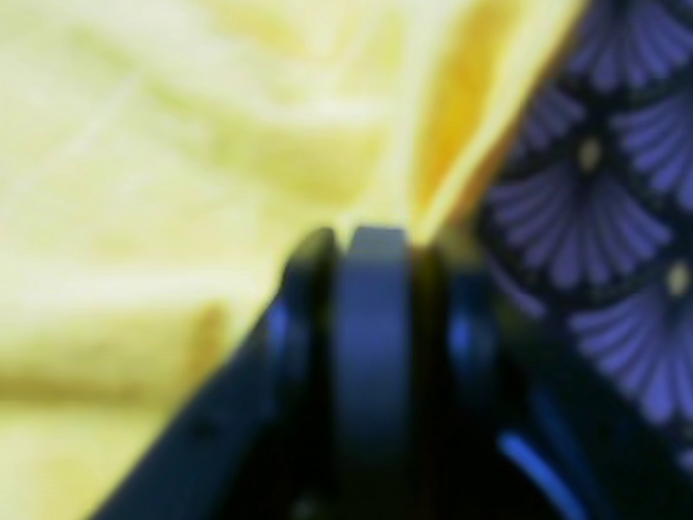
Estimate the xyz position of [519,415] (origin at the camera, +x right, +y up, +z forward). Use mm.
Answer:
(16, -14, 83)

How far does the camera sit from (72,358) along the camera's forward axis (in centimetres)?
16.3

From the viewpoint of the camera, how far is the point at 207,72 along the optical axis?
0.182 meters

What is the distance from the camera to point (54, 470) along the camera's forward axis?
0.157 meters

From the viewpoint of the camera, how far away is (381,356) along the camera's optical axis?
3.48 inches

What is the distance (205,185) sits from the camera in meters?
0.175

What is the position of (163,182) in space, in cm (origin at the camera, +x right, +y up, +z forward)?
(-3.4, 1.4, 17.7)

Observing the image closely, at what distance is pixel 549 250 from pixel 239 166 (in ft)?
0.195

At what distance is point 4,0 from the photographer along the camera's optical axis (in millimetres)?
196

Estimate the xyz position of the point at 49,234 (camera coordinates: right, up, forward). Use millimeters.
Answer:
(-54, 4, 175)

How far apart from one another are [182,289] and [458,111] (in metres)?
0.057

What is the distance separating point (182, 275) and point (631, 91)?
9.0 cm

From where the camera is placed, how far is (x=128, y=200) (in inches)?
6.94

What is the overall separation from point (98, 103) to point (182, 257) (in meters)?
0.038

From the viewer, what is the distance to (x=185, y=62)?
183 mm

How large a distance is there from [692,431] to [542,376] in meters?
0.077

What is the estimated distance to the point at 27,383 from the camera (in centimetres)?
16.3

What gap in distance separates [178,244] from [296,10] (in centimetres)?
5.3
